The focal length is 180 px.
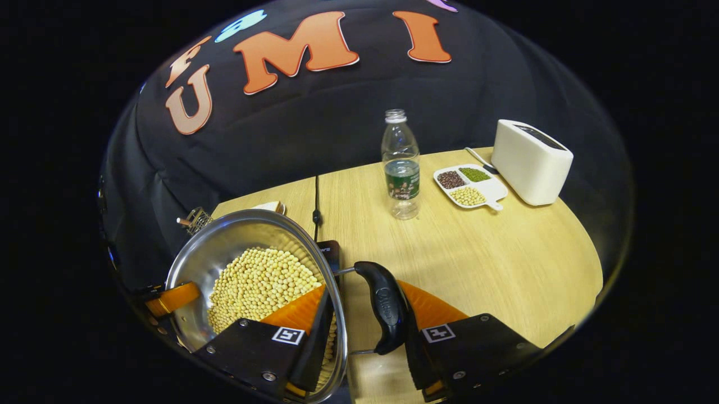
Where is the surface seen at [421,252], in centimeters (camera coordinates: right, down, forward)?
(10.5, 8.7, 28.2)

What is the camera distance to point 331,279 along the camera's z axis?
0.114 meters

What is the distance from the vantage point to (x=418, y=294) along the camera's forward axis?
0.109 meters

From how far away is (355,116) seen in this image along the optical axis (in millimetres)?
487

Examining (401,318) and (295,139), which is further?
(295,139)

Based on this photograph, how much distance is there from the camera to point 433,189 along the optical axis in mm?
397

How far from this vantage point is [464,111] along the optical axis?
1.588 feet

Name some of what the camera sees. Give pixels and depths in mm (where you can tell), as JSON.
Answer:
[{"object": "wire basket", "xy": [195, 220]}, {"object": "cooktop", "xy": [331, 253], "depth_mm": 261}, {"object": "pot", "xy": [246, 269], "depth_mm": 192}]

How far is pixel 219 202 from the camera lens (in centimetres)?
65.7

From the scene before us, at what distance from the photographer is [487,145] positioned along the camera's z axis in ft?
1.939

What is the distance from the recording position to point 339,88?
1.343 feet

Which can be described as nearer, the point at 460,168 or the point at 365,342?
the point at 365,342

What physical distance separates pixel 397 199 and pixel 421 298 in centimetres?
23.3

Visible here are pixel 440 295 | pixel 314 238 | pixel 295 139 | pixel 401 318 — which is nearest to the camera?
pixel 401 318

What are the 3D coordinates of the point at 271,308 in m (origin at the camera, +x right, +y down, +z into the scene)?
(-0.097, 0.128, 0.151)

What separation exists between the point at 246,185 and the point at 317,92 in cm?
47.3

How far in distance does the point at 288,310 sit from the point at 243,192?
710mm

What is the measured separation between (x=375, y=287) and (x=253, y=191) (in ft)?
2.287
